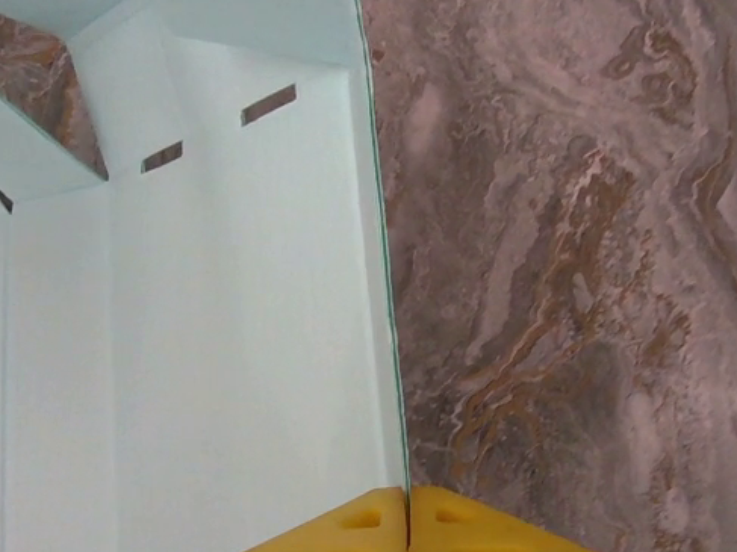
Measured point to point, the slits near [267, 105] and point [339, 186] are 38 millimeters apart.
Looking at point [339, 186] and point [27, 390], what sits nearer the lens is point [339, 186].
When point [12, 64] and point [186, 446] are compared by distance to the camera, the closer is point [186, 446].
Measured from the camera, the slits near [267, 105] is 172 millimeters away.
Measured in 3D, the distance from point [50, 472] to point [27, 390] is 27 millimeters.
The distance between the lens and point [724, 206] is 261 millimeters.
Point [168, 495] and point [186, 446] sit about 17 millimeters from each other.
